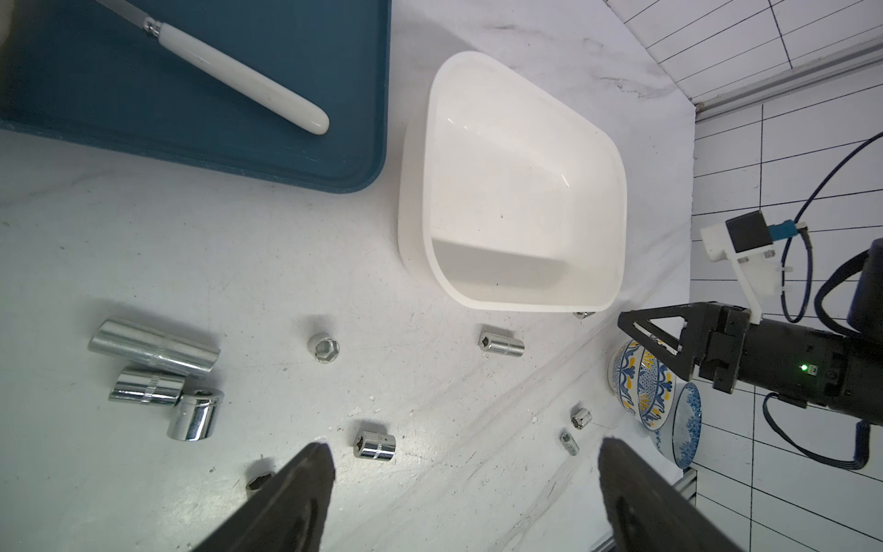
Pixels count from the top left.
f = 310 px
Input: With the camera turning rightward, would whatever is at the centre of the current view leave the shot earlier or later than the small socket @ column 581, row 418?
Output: earlier
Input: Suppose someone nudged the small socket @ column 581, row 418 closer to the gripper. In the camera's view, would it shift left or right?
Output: left
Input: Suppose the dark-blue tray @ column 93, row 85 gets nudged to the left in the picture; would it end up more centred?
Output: no
